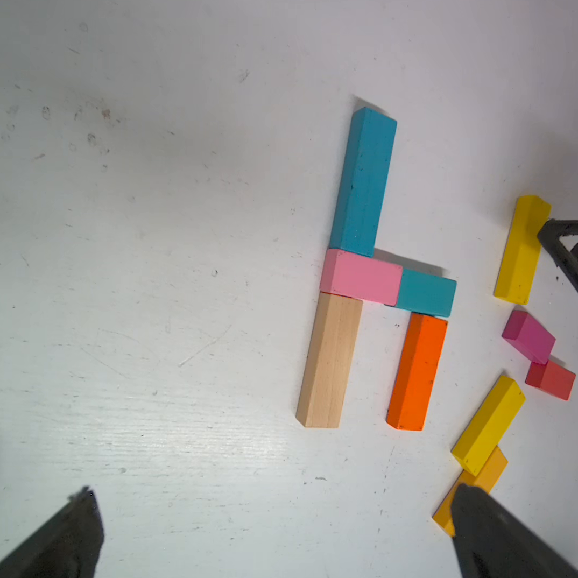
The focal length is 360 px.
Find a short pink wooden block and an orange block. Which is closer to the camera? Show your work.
Short pink wooden block: pixel (361, 277), depth ≈ 25.6 cm
Orange block: pixel (425, 331), depth ≈ 29.1 cm
Compare the depths: 25.6 < 29.1
Closer to the camera: short pink wooden block
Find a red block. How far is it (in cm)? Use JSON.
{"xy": [548, 376], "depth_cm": 37.1}
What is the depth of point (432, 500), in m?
0.342
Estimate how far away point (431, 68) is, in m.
0.276
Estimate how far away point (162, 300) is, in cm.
21.5
